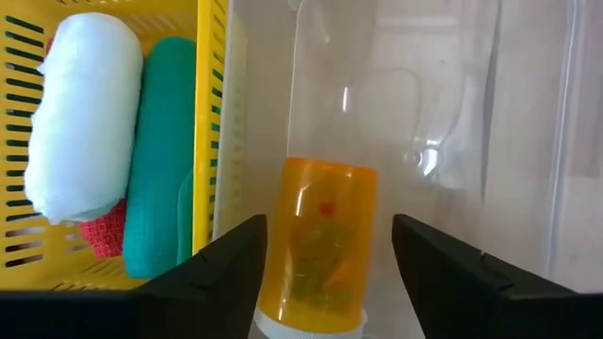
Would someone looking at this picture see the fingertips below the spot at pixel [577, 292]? No.
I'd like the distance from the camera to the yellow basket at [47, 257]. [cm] About 15.3 cm.
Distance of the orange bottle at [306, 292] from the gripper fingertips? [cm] About 2.6 cm.
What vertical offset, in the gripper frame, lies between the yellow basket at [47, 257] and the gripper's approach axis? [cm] Down: 3.7 cm.
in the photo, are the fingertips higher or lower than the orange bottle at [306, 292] Higher.
